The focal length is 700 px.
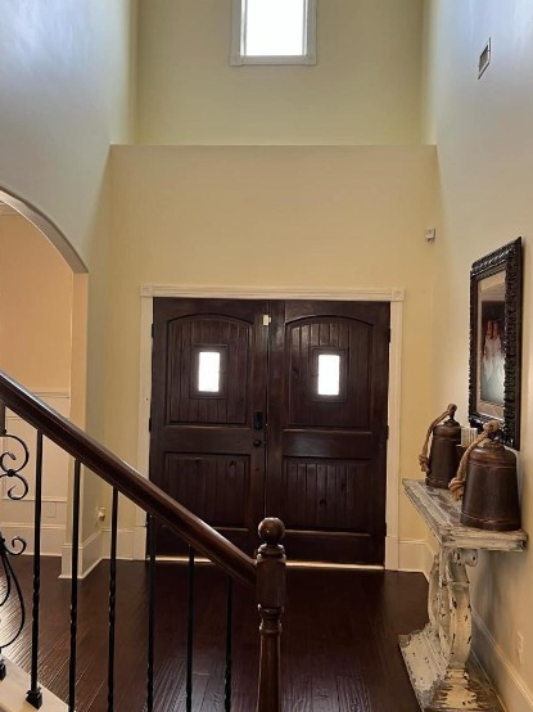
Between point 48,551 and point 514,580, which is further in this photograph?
point 48,551

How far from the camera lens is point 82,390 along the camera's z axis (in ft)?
15.9

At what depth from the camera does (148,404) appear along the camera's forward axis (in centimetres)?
544

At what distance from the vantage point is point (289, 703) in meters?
3.27

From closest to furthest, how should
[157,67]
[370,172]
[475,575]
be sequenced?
[475,575], [370,172], [157,67]

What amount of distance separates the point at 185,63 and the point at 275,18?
3.06ft

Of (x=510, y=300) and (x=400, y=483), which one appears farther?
(x=400, y=483)

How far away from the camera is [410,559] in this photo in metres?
5.40

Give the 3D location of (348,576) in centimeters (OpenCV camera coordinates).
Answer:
(61, 164, 524)

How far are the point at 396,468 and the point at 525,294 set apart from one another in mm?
2555

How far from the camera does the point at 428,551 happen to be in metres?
5.30

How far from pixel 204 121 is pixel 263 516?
3.61 meters

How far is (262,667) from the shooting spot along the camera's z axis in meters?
1.84

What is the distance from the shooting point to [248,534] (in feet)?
17.9

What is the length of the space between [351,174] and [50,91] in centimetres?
233

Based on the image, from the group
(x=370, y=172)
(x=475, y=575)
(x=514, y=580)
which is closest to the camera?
(x=514, y=580)

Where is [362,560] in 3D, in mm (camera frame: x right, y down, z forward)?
(745, 1589, 5451)

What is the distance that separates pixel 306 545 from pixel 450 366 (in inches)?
72.8

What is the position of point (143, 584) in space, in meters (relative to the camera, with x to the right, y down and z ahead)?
(-0.86, 1.59, 4.85)

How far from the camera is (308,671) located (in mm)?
3602

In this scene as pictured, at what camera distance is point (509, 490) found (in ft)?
10.1

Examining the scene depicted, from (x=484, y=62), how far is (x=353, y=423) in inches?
107

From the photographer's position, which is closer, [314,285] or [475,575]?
[475,575]
